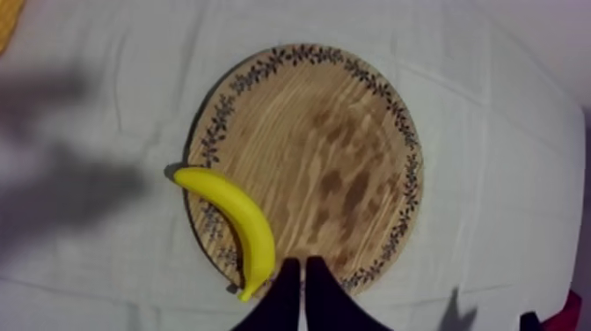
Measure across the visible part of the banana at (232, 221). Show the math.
Physical size ≈ 13.6 cm
Edges: (202, 168), (265, 281)
Apparent size = √((265 − 202)² + (281 − 168)²) = 129 px
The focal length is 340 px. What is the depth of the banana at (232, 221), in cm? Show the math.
Distance from the camera = focal length × physical size / apparent size = 340 × 13.6 / 129 = 35.8 cm
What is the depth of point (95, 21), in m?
0.304
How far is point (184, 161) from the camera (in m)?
0.353
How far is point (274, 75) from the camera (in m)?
0.390
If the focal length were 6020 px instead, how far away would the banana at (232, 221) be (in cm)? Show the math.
Distance from the camera = focal length × physical size / apparent size = 6020 × 13.6 / 129 = 634.7 cm
